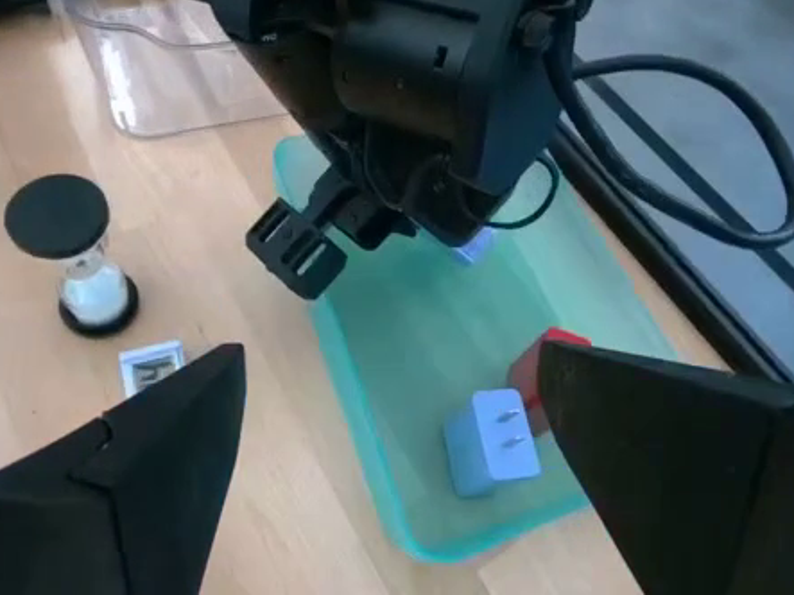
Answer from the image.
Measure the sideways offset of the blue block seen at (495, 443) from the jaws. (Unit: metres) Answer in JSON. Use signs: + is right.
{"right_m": 0.065}
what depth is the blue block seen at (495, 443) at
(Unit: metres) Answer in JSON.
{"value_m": 0.296}
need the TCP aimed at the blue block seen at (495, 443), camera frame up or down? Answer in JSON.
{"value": "down"}
